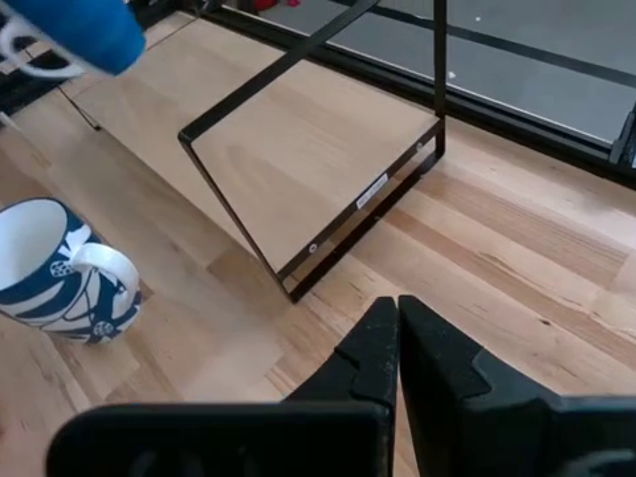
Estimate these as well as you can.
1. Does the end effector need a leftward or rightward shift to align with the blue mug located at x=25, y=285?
left
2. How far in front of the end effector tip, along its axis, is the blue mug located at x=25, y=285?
approximately 15.2cm
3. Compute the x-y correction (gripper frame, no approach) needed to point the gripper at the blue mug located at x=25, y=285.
22.6cm to the left / 6.9cm down
